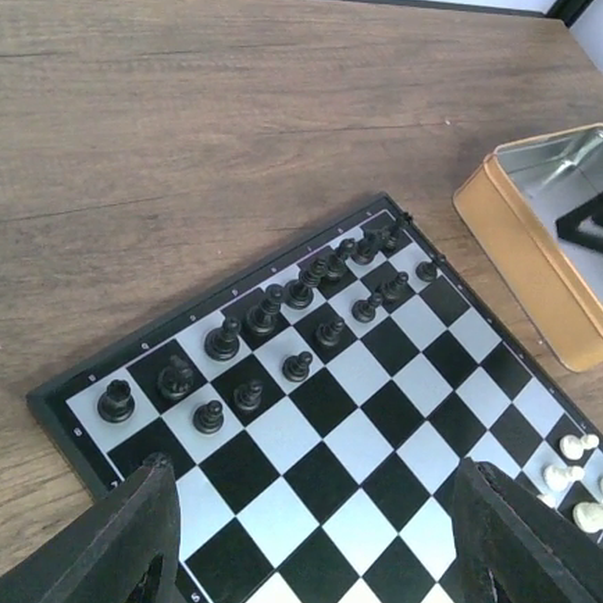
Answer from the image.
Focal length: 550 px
If we only count the gripper's forward direction, how far is the white pawn at x=573, y=446 from the fingertips, in inches? Digits only. Answer: 8.4
The white pawn at x=573, y=446 on the left side of the tool? Reply YES or NO. Answer: NO
Which vertical way does the arm shift, in its camera's picture, to aim straight at the board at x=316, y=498? Answer: down
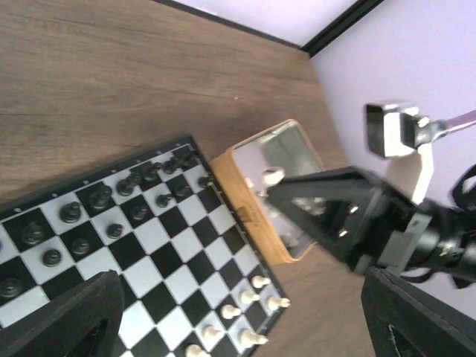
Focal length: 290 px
If we only count the gripper's forward direction, how far is the white pawn at x=258, y=282 from the fingertips, in inches? Digits only. Answer: 8.8
The board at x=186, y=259 on the left side of the tool? Reply YES or NO. Answer: YES
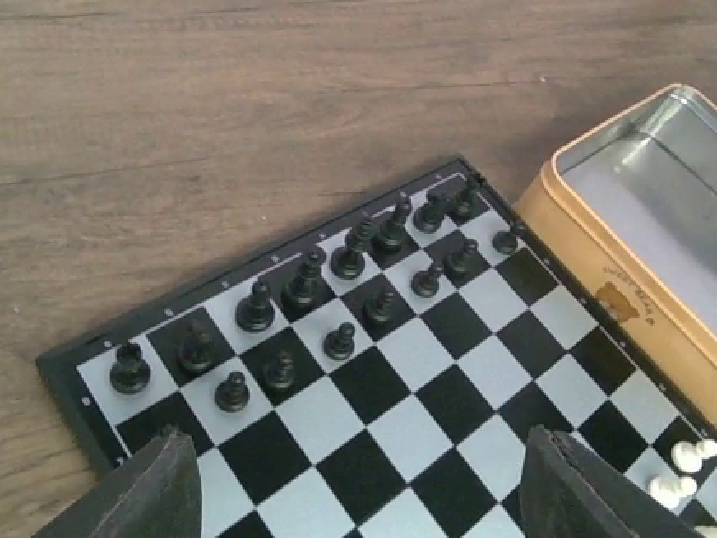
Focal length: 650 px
If we only count the gripper's forward direction, how far is the tan tray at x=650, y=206 from the fingertips, in inches? Digits only. Answer: 14.5
The tan tray on the left side of the tool? Reply YES or NO. Answer: NO
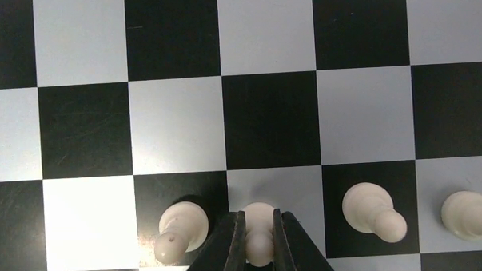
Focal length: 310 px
The cream-white plastic chessmen at x=368, y=204 on the left side of the tool? Reply YES or NO. Answer: NO
